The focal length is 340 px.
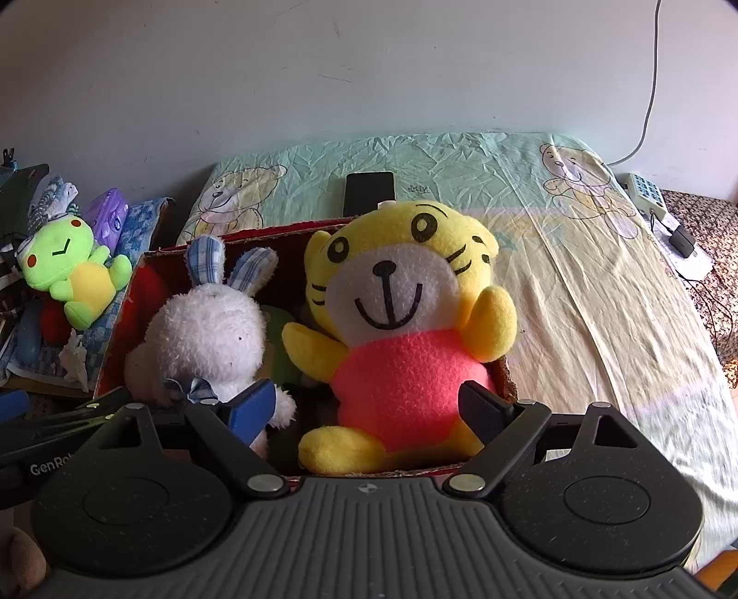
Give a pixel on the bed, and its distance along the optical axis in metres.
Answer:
[599,295], 0.352 metres

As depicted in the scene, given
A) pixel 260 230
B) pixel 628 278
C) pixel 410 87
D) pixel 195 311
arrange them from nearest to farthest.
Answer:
1. pixel 195 311
2. pixel 260 230
3. pixel 628 278
4. pixel 410 87

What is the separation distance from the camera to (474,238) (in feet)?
0.631

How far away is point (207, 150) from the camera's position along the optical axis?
57.8 centimetres

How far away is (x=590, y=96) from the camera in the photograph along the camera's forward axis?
1.637 feet

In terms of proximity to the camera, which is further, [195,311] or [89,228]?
[89,228]

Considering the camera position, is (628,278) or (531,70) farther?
(531,70)

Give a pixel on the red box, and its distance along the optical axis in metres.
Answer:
(161, 258), 0.266 metres

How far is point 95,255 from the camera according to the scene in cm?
39.6

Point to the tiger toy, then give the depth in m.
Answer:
(406, 331), 0.181 m

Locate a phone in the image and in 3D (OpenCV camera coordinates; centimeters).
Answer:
[369, 191], at (-0.1, -15.3, 47.3)

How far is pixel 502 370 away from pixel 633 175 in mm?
809

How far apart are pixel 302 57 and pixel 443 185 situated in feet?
1.053

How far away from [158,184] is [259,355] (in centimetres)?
65.1

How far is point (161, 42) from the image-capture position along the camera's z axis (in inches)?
15.01

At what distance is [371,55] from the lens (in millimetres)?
465

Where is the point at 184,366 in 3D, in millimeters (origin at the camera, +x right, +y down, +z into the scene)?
(-100, 36, 165)

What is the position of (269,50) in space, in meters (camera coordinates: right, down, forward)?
(-0.166, -0.410, 0.441)

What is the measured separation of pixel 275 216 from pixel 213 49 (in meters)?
0.330

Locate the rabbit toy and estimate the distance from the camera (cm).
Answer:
[207, 331], 16.7 cm

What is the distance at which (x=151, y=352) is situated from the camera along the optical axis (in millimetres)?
169

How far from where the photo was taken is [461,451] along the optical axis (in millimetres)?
164
